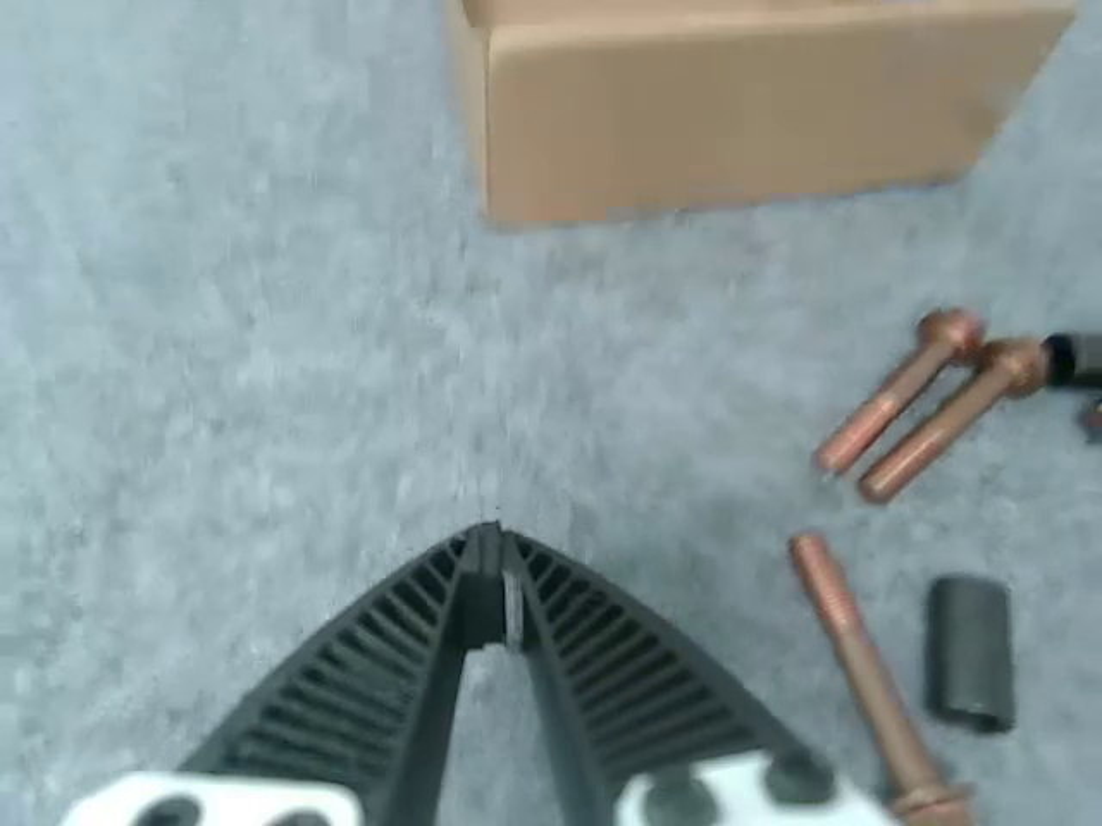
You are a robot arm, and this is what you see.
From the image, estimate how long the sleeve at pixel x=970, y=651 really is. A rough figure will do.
Around 4 centimetres
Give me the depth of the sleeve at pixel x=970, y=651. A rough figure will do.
Around 19 centimetres
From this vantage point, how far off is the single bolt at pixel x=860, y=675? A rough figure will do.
Around 19 centimetres
